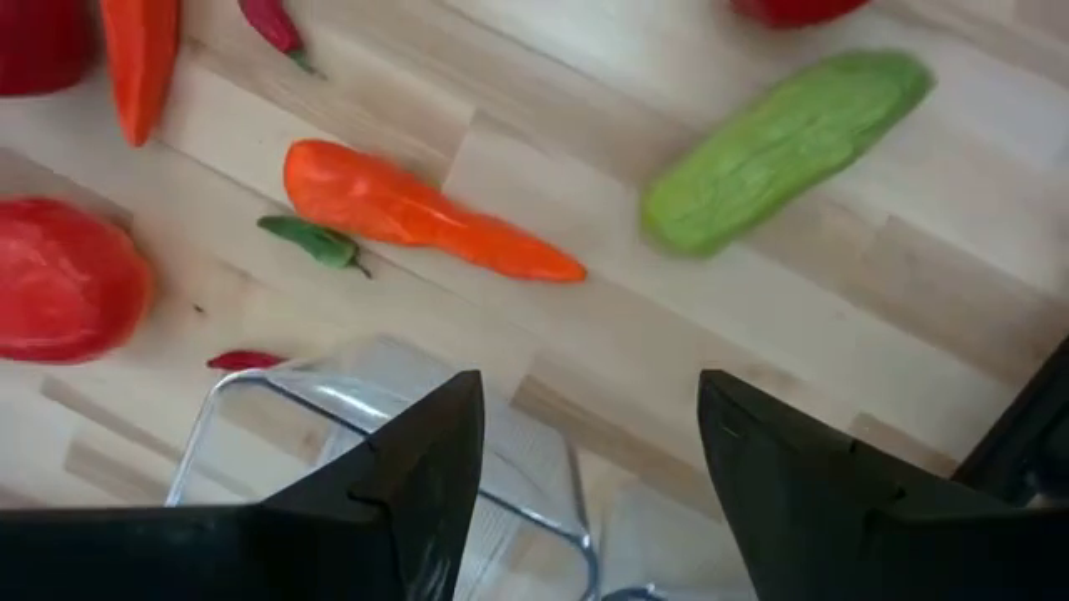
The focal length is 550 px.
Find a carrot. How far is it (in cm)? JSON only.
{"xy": [425, 212], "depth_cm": 24.8}
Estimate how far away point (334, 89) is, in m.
0.262
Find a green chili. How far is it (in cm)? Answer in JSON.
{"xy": [309, 242], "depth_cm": 27.1}
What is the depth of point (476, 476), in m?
0.097
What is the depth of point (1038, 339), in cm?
24.8
